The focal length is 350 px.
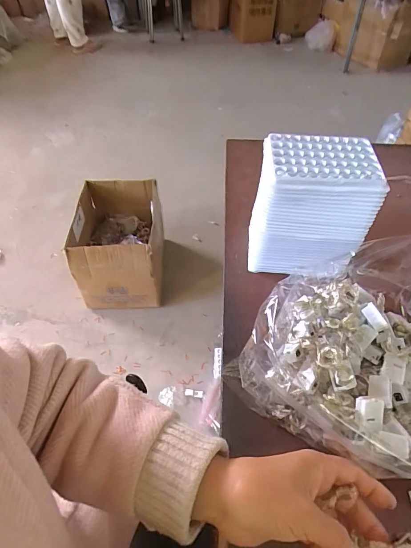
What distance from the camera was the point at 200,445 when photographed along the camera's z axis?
0.280 metres

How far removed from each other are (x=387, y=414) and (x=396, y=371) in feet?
0.142

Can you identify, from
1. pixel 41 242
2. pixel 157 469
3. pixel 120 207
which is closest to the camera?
pixel 157 469

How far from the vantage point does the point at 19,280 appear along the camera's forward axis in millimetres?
1417

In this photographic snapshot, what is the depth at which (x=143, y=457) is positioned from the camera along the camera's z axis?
0.281 meters

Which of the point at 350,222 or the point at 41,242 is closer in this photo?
the point at 350,222

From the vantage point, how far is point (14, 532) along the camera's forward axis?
0.656 feet

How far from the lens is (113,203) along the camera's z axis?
1.383 m

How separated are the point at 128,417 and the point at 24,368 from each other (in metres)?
0.096

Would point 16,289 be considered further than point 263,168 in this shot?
Yes

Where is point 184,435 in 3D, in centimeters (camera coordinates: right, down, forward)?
(-1.7, 13.3, 29.1)

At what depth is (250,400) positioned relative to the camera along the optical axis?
15.26 inches

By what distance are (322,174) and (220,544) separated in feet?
1.225

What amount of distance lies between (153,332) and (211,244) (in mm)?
517

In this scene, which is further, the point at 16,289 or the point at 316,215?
the point at 16,289

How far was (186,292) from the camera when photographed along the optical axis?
1410 millimetres

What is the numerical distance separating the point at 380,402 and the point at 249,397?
13.7cm

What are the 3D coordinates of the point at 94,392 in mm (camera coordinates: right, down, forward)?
(-100, 107, 319)

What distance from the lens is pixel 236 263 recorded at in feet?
1.690

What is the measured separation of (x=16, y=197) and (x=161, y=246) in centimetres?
78.4

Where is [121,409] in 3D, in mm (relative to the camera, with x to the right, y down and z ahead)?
(-72, 117, 306)

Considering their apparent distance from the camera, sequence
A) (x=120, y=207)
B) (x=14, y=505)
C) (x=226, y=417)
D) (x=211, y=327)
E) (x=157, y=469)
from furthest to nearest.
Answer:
(x=120, y=207), (x=211, y=327), (x=226, y=417), (x=157, y=469), (x=14, y=505)

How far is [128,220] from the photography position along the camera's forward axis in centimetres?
138.0
